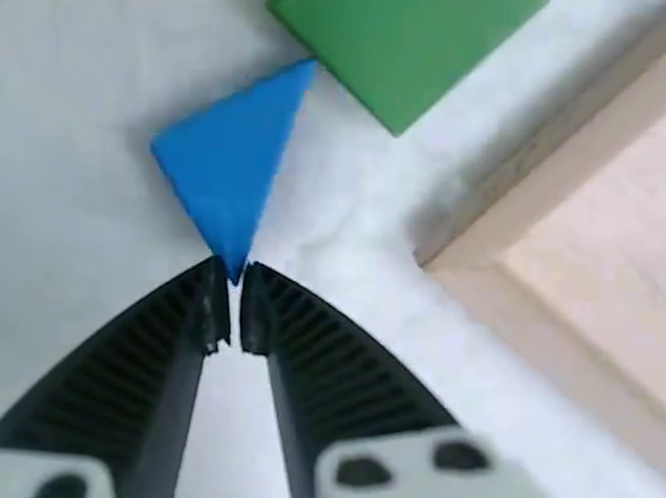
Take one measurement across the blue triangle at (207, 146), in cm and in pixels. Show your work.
True size ≈ 2.5 cm
Edges: (161, 130), (277, 172)
Size in the image = √((277 - 161)² + (172 - 130)²) = 123 px
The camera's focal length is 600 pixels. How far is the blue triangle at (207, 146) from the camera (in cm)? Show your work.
Distance from the camera = focal length · true size / size in the image = 600 · 2.5 / 123 = 12.2 cm
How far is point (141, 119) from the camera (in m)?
0.121
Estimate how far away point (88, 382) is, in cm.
9.4
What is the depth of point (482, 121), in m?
0.122
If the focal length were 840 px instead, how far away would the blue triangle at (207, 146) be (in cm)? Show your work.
Distance from the camera = focal length · true size / size in the image = 840 · 2.5 / 123 = 17.1 cm
